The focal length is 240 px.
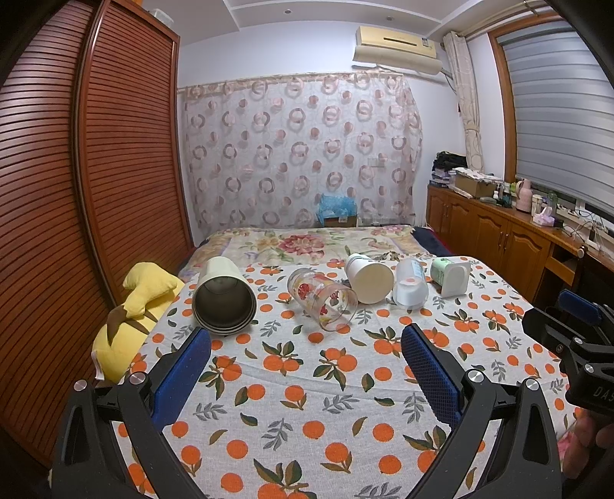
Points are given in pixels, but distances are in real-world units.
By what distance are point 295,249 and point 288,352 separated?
1042mm

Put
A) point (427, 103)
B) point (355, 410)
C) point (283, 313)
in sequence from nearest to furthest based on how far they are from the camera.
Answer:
point (355, 410) → point (283, 313) → point (427, 103)

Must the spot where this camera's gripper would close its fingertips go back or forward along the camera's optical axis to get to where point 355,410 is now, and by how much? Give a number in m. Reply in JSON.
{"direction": "forward", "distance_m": 0.074}

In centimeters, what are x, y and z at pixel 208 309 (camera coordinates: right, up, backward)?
(-14.9, -7.3, -33.3)

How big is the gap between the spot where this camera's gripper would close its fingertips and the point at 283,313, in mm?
242

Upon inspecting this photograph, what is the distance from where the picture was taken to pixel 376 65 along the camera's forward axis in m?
1.620

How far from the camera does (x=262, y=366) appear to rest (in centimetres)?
26.7

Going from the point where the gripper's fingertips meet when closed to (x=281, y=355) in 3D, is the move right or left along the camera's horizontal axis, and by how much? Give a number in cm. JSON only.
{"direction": "left", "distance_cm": 3.1}

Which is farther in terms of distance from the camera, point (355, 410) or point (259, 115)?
point (259, 115)

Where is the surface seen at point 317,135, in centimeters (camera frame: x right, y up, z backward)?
(9.6, 115.1, -195.2)

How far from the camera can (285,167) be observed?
206.7cm

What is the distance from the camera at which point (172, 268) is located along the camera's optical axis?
1.105 metres

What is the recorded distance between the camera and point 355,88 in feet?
5.714

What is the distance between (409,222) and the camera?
2.226m

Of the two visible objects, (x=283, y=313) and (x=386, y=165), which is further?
(x=386, y=165)

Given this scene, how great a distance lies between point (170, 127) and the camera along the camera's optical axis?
3.314 feet

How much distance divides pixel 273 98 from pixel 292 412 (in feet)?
7.528

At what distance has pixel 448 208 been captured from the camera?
6.032 feet

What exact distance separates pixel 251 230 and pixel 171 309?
1.220 metres

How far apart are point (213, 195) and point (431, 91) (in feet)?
8.163

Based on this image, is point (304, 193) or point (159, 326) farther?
point (304, 193)

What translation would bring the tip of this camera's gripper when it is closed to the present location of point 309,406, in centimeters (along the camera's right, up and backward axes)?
(0.4, -11.6, -8.3)

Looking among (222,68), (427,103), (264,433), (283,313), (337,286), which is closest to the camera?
(264,433)

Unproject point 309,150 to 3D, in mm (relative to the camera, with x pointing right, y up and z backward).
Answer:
(26, 1021, -2009)

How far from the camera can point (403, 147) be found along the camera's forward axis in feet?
6.379

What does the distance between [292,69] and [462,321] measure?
2.344 m

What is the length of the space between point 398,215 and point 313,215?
86.1 centimetres
